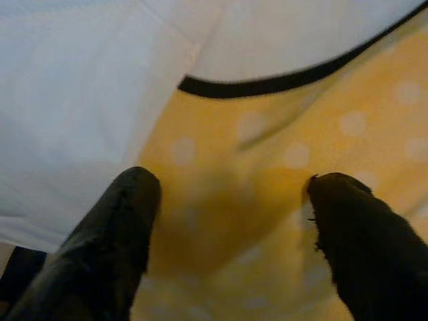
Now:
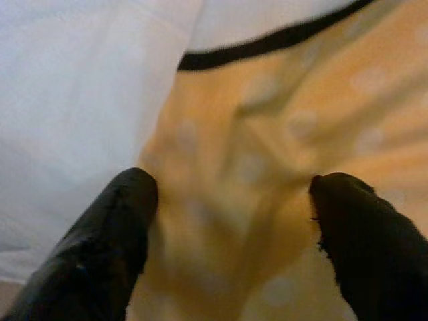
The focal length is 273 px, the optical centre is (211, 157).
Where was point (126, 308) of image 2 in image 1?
on the gripper
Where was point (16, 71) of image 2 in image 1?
[28, 57]
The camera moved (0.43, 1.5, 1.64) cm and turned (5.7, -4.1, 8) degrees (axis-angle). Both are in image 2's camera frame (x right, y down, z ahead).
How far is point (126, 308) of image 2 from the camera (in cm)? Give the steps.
In image 1: it moves with the camera, so can't triangulate
Depth by eye: about 7.0 cm
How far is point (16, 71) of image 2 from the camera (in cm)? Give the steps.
In image 1: (28, 57)
Lens distortion: small
Corrected for the turn = (28, 57) rotated by (-5.7, 4.1, -8) degrees = (50, 113)
Shift in y = 113 - 71 = 42 px
Pixels from centre = 113 - 157 = -44 px
Depth = (focal length * move down - pixels from centre * move ahead) / shift = (273 * 1.5 - (-44) * 1.64) / 42 = (409.5 - (-72.16)) / 42 = 481.66 / 42 = 11.5 cm
